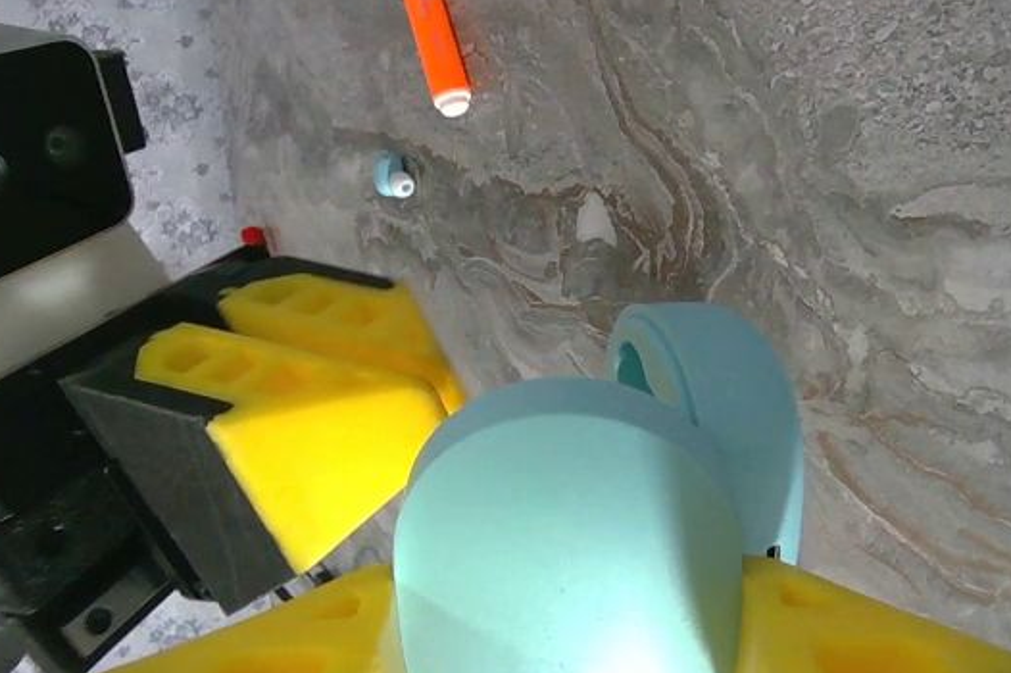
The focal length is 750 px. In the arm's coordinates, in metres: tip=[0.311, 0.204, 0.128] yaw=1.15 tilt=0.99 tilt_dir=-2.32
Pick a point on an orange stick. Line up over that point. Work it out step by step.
Orange stick: at (423, 4)
Spot straight below the gripper: (568, 604)
Offset right in the picture ≈ -0.229 m
Offset up in the picture ≈ 0.128 m
Picture right, in the arm's axes = (cos(yaw), sin(yaw)) = (cos(1.15), sin(1.15)) = (0.408, 0.913)
Picture up, in the arm's axes = (-sin(yaw), cos(yaw)) = (-0.913, 0.408)
Move = offset right × picture right + offset up × picture up = -0.229 × (0.408, 0.913) + 0.128 × (-0.913, 0.408) = (-0.210, -0.157) m
Goal = tip + move = (0.311, 0.204) + (-0.210, -0.157) = (0.101, 0.047) m
Length of the move = √((-0.210)² + (-0.157)²) = 0.262 m
Lined up to begin with (within 0.02 m)? 0.262 ≥ 0.02, so no
